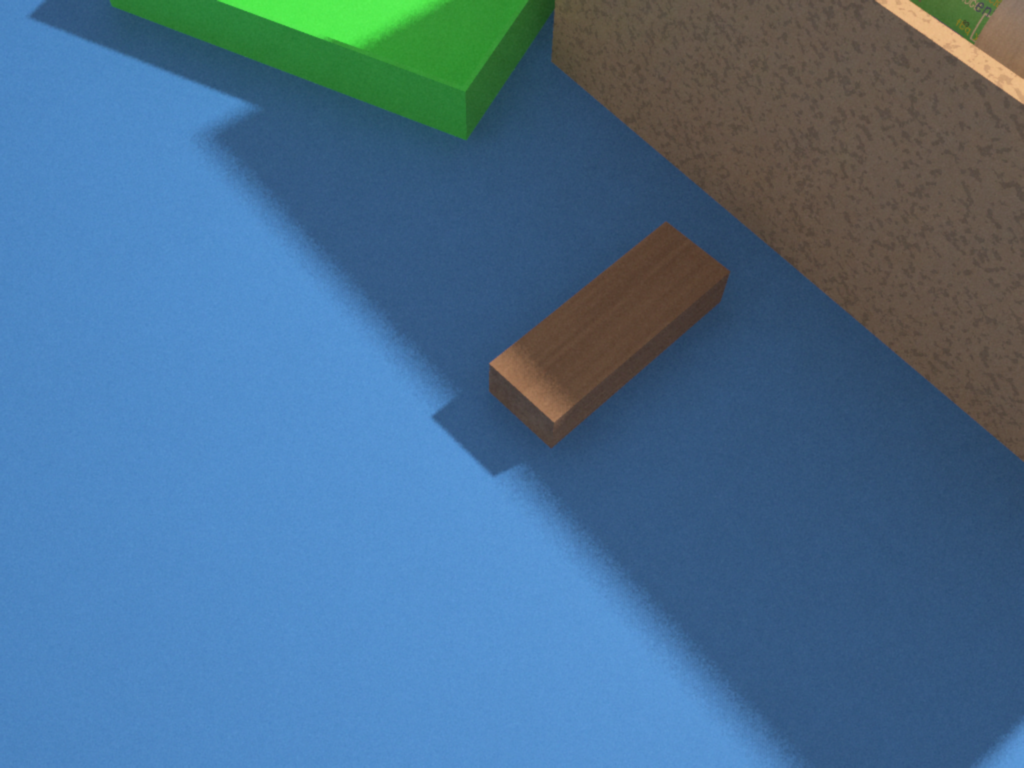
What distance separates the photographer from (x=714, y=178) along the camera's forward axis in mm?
422

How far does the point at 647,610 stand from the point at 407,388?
0.112 metres

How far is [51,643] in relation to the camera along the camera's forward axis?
1.106ft

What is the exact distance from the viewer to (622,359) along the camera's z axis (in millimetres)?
370

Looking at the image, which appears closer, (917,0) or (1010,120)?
(1010,120)

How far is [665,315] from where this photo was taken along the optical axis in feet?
1.244

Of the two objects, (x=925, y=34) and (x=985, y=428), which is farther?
(x=985, y=428)

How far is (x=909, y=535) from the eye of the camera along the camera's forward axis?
0.361 metres

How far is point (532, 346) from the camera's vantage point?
1.220 ft

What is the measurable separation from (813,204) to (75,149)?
0.285 meters

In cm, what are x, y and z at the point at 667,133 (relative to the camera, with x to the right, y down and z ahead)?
(6.1, -9.8, 42.9)

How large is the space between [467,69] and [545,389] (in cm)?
16.6

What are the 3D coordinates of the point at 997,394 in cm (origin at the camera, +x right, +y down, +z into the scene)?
(16.2, 0.4, 36.6)

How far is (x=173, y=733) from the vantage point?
324mm

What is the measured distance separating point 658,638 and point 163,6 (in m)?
0.328

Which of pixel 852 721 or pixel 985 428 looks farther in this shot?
pixel 985 428

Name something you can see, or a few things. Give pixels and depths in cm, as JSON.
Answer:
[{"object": "block", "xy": [607, 333], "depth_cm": 37.5}]

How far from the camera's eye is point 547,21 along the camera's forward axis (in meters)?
0.478
